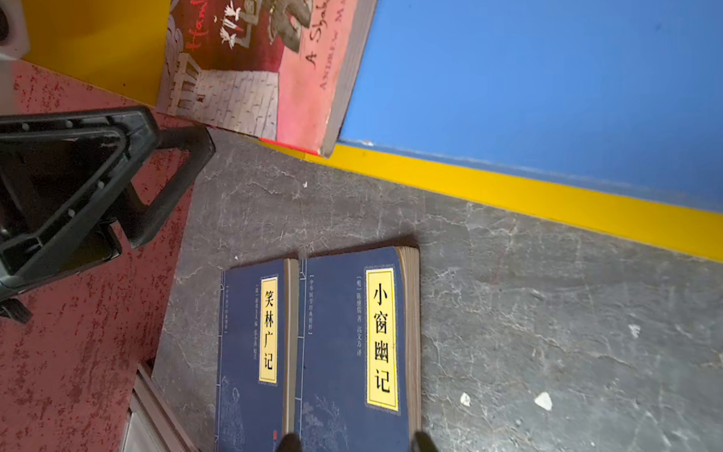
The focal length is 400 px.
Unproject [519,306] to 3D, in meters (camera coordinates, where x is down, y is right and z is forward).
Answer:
(0.045, 0.094, 0.245)

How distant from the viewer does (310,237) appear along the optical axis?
384mm

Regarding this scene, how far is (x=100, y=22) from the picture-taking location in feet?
0.83

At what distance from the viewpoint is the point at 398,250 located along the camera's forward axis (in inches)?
11.32

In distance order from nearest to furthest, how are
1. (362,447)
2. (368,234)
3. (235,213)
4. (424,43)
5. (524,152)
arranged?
(524,152)
(424,43)
(362,447)
(368,234)
(235,213)

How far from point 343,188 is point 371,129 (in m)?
0.22

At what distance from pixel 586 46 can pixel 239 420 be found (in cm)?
41.6

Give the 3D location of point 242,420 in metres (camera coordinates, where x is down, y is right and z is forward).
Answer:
(0.182, -0.120, 0.397)

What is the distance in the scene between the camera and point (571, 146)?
0.10 metres

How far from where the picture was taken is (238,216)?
47.9cm

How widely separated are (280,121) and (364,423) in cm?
22.0

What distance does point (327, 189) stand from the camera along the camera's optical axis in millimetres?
377

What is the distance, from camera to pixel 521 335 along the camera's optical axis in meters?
0.24

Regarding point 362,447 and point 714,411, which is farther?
point 362,447

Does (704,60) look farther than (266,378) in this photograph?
No

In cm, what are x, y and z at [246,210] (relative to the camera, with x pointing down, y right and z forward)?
(-1.7, -13.6, 46.7)

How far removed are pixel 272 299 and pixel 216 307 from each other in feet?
0.43

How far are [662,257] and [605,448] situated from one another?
94mm

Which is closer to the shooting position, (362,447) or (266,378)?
(362,447)

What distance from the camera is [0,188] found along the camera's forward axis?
0.16 m

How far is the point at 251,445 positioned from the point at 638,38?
0.41 m

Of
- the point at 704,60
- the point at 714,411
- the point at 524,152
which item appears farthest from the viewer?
the point at 714,411

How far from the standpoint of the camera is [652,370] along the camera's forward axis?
0.652 ft
